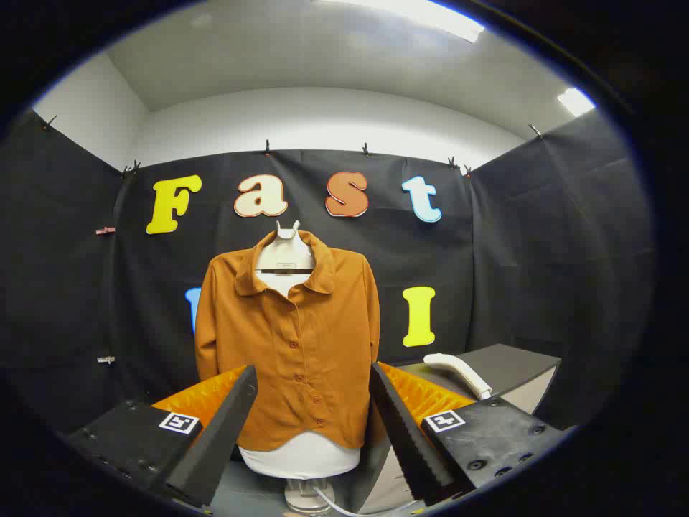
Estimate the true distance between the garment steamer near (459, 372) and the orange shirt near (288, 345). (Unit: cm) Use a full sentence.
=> As the crow flies, the garment steamer near (459, 372) to the orange shirt near (288, 345) is 41.9 cm.
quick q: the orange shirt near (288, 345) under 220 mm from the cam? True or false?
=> False.
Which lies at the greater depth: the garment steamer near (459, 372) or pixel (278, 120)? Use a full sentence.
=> Between the garment steamer near (459, 372) and pixel (278, 120), the object deeper in the scene is pixel (278, 120).
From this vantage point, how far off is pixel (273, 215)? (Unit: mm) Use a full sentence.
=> Pixel (273, 215) lies at roughly 969 mm from the camera.
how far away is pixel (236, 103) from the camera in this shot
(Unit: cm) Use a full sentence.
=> Pixel (236, 103) is at a depth of 109.4 cm.
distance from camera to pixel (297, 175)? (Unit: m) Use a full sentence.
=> Pixel (297, 175) lies at roughly 1.037 m from the camera.
